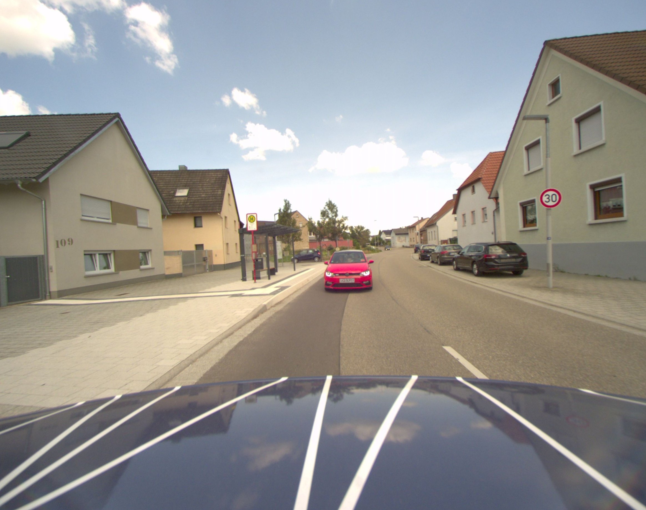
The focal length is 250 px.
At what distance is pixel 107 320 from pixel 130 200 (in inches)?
417

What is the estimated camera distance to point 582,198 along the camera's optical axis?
9465mm

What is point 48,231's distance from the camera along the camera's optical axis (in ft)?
33.6

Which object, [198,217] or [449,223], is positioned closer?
[198,217]

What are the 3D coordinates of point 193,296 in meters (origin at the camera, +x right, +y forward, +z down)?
(-4.81, 9.55, 1.53)

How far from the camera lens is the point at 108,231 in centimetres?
1292

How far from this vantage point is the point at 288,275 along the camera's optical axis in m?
14.8

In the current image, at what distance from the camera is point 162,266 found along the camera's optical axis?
1717cm

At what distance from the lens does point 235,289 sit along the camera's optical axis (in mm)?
10416

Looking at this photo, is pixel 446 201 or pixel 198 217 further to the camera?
pixel 446 201

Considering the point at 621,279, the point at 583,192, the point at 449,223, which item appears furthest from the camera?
the point at 449,223

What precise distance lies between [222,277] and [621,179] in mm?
19897

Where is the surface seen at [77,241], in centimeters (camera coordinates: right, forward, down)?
(-1068, 1128, -61)

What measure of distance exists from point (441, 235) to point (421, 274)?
33.0 metres

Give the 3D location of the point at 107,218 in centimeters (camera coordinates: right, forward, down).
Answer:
(-1087, 1305, -188)

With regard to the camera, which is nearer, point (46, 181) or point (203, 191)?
point (46, 181)

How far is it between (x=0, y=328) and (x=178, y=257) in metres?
11.5

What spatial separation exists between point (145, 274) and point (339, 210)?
23.3 m

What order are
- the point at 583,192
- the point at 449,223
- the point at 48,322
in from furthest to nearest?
the point at 449,223 > the point at 583,192 > the point at 48,322

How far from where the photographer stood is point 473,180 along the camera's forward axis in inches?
821

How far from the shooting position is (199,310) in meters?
6.99

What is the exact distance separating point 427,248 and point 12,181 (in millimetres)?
24521

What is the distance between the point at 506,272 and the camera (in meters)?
9.74
